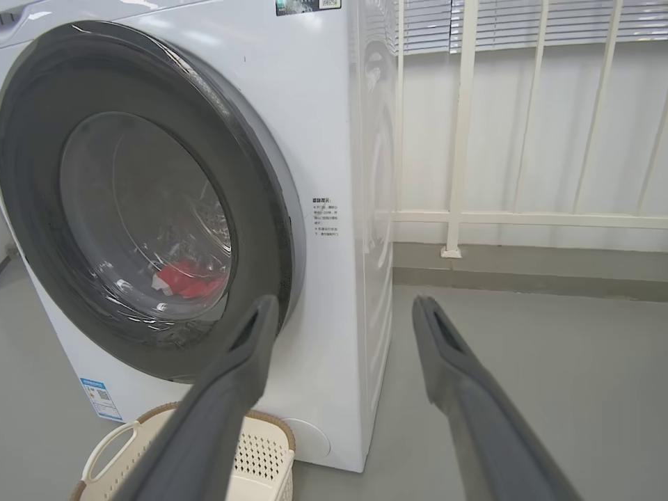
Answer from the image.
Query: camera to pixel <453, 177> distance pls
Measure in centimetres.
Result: approximately 129.6 centimetres
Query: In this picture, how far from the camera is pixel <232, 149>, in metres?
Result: approximately 0.360 metres
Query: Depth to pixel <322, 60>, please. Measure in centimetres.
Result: approximately 35.6 centimetres
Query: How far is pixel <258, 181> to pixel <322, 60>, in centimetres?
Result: approximately 13.6 centimetres
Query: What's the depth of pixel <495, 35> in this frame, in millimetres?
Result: approximately 1183 millimetres
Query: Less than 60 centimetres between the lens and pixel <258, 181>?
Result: yes
